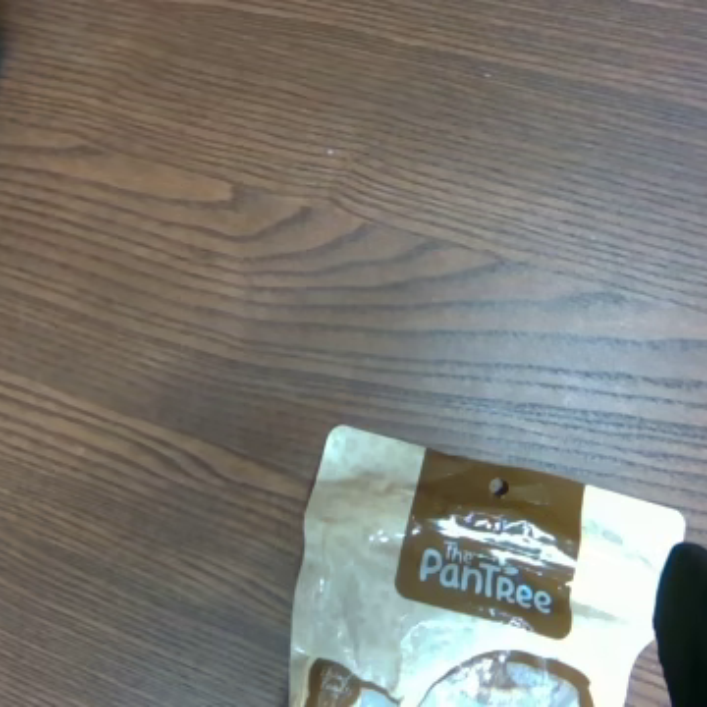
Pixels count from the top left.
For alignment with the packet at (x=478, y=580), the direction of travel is right.
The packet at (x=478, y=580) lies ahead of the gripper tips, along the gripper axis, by 0.127 metres.
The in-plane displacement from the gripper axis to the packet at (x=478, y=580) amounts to 0.071 metres to the right and 0.129 metres down.
